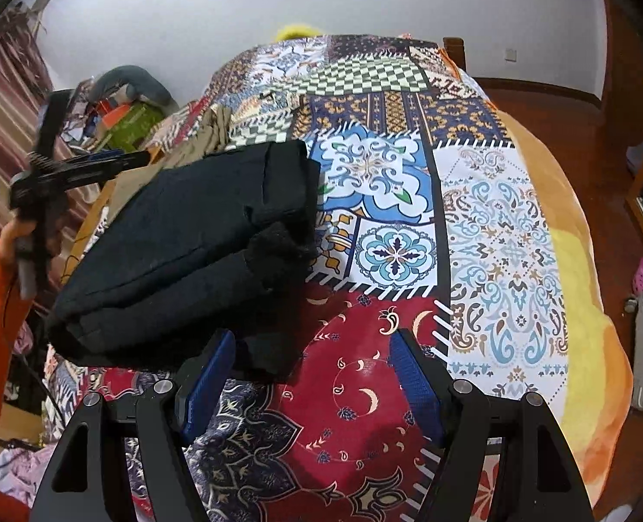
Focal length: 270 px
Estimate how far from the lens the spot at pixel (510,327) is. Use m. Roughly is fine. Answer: 0.14 metres
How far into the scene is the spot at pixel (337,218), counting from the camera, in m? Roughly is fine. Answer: 0.22 metres
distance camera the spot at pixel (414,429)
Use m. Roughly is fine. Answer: 0.12 metres
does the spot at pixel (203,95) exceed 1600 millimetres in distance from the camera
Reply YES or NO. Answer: NO
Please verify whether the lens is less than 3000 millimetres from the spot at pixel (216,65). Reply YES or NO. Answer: YES
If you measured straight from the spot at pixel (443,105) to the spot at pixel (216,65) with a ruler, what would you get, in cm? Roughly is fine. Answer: 156 centimetres
